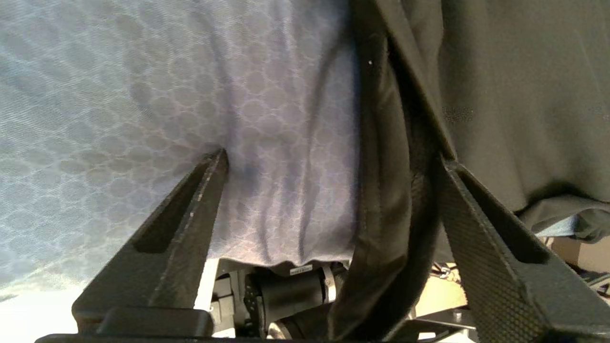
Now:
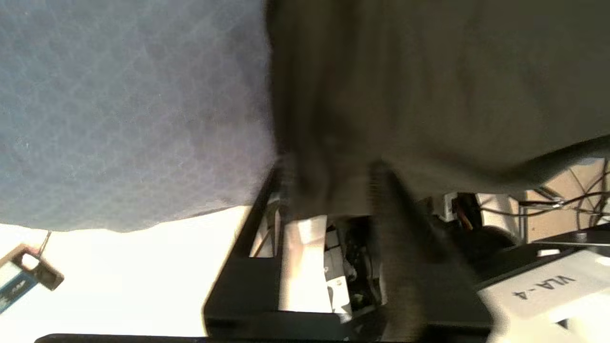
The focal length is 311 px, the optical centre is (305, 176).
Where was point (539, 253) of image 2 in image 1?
[417, 332]
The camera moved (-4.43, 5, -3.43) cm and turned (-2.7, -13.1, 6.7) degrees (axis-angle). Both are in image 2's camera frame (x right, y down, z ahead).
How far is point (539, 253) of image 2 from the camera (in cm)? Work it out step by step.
Same point in image 1: (417, 332)
Lens distortion: small
Without the rotation = (417, 332) rotated by (2.7, 13.1, -6.7) degrees = (522, 312)
Parallax in y = 312 - 253 = 59 px
Pixels from centre = 312 - 176 = 136 px
Depth = (focal length · move down - pixels from centre · move ahead) / parallax = (311 · 5 - 136 · (-3.43)) / 59 = (1555 - (-466.48)) / 59 = 2021.48 / 59 = 34.3 cm
